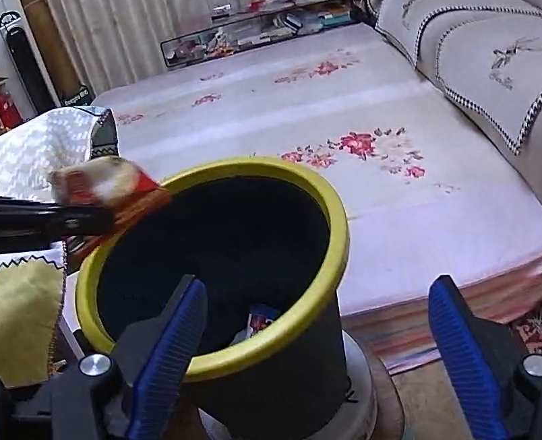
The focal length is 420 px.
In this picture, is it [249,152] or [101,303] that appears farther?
[249,152]

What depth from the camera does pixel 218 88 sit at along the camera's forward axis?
6.489 ft

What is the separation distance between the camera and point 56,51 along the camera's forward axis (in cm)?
251.0

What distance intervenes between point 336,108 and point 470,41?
0.572 meters

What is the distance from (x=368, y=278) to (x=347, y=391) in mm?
428

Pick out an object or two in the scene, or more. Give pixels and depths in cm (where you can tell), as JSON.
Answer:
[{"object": "wrapper", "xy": [112, 184]}, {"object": "flowered mattress", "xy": [321, 117], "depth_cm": 147.1}]

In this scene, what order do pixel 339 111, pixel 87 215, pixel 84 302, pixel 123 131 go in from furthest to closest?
pixel 123 131 > pixel 339 111 > pixel 84 302 > pixel 87 215

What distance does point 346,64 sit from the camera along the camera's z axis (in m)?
1.825

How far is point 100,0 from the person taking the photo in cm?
247.0

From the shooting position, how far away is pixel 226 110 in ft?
5.697

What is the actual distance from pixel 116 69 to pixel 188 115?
1403 mm

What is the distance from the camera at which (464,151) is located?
1093mm

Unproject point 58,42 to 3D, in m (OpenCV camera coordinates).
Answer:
(-1.588, -1.233, 2.548)

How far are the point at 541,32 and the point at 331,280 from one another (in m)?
1.135

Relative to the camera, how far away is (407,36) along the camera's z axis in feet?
4.912

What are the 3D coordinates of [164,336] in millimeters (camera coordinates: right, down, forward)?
(-25, 27, 90)

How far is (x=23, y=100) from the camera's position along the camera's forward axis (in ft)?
7.523

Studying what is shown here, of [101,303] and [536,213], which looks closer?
[101,303]
